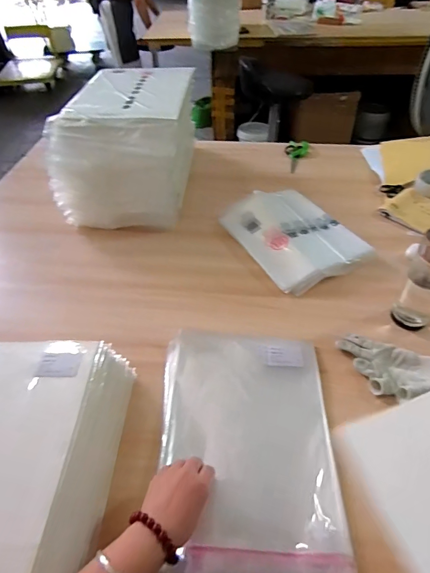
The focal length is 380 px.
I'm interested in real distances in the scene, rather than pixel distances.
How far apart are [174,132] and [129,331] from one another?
43.6 centimetres

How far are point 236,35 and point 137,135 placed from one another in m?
1.772

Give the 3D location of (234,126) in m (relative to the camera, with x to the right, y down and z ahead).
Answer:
(0.138, -1.142, 2.719)

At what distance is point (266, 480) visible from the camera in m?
0.526

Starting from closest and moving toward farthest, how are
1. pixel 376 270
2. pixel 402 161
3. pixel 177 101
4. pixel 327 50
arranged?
1. pixel 376 270
2. pixel 177 101
3. pixel 402 161
4. pixel 327 50

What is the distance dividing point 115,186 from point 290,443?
65.7cm

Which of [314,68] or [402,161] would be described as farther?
[314,68]

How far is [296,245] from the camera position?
841 mm

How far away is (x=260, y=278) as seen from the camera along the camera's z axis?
796 millimetres

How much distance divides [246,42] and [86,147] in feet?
6.553

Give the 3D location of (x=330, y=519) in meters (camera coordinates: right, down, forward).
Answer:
(0.145, 0.294, 0.480)

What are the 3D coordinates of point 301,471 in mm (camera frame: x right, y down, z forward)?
(118, 251, 519)

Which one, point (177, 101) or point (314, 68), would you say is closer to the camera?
point (177, 101)

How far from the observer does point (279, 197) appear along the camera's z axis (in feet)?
3.179

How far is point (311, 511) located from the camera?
48.9cm

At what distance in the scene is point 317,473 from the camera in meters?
0.513

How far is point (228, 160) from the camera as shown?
45.96 inches

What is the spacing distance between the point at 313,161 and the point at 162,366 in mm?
837

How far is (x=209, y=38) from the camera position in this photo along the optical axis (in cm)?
220.3

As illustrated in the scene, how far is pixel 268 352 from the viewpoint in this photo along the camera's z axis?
655mm

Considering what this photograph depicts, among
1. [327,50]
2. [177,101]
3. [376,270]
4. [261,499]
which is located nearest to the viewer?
[261,499]

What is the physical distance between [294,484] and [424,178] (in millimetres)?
851
